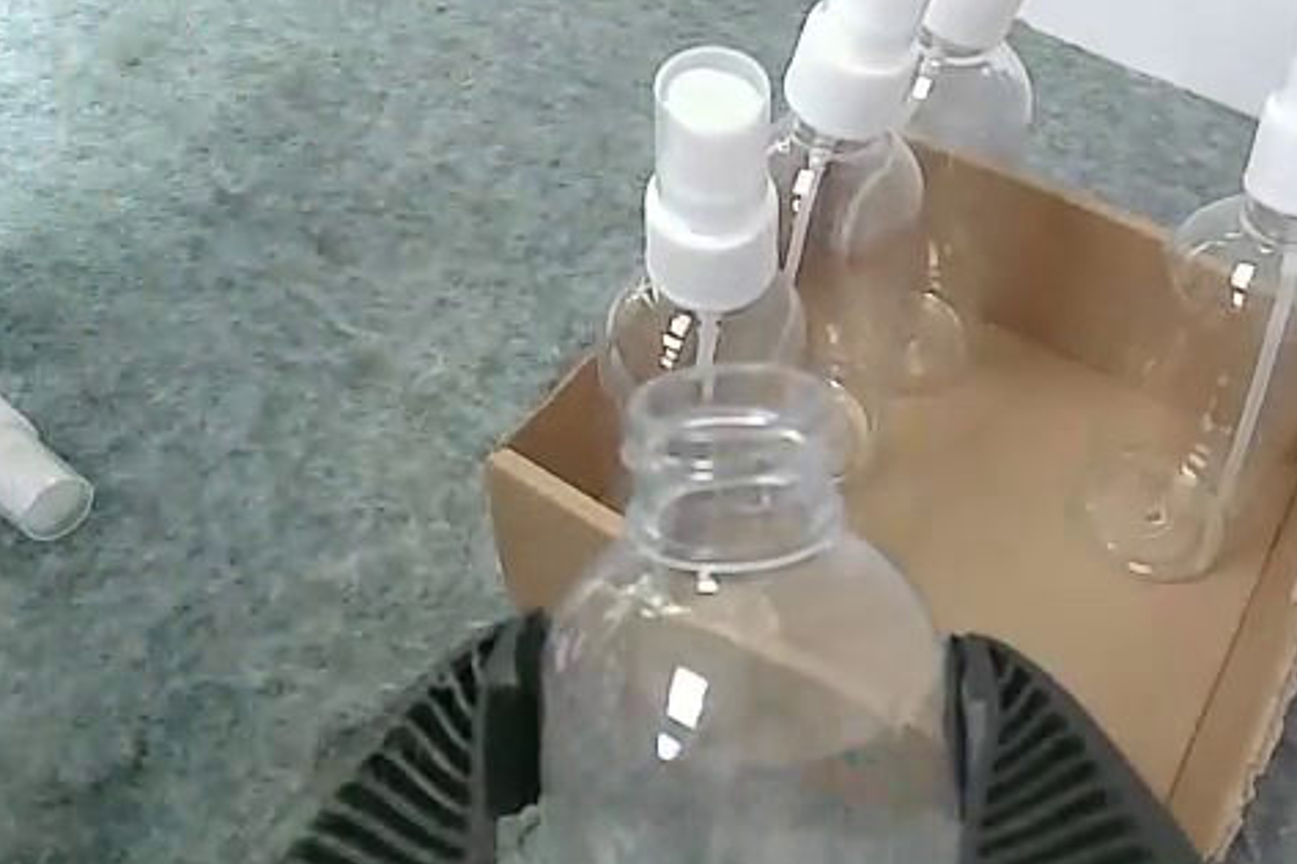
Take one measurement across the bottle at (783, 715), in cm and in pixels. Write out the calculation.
Actual span ≈ 4.2 cm
Edges: (544, 715), (941, 715)
Span in the image = 941 - 544 = 397 px
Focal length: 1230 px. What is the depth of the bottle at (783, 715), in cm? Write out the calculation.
Distance = focal length * actual span / span in the image = 1230 * 4.2 / 397 = 13.0 cm
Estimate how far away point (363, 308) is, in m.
0.411
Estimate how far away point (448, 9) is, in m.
0.517
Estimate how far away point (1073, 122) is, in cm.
52.2
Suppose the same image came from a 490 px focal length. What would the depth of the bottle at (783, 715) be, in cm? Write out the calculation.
Distance = focal length * actual span / span in the image = 490 * 4.2 / 397 = 5.2 cm
